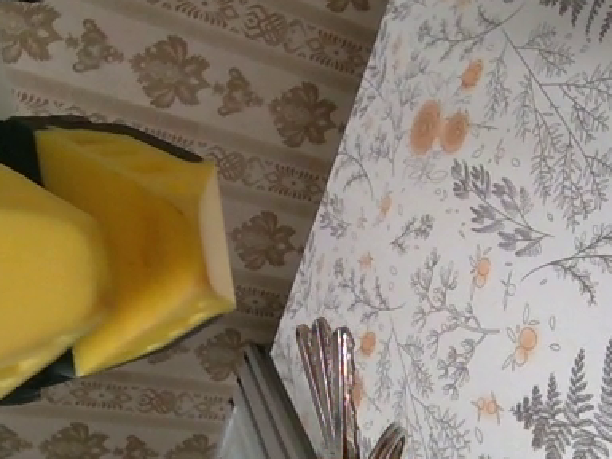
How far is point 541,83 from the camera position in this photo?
1.121 feet

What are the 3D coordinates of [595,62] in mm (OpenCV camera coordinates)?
(146, -84, 306)

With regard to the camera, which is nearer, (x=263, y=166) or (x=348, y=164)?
(x=348, y=164)

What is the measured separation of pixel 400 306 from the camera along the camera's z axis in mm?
427

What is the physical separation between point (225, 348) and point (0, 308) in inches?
24.91

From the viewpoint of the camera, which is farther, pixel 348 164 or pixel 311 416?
pixel 348 164

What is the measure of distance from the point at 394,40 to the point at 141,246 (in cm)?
46.1

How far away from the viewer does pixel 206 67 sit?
24.18 inches

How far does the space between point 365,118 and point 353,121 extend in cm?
2.7

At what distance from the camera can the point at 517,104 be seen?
0.358m

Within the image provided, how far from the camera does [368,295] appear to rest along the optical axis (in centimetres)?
47.6

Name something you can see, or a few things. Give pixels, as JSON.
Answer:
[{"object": "silver key ring", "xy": [335, 368]}]

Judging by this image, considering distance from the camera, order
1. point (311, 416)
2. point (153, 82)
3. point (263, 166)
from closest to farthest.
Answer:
point (311, 416) → point (153, 82) → point (263, 166)

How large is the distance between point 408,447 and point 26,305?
1.087 ft

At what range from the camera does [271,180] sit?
0.667 metres

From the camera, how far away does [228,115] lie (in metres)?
0.634

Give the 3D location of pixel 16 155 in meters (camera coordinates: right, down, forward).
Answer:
(-0.067, -0.017, 0.150)

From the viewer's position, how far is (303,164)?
671 mm
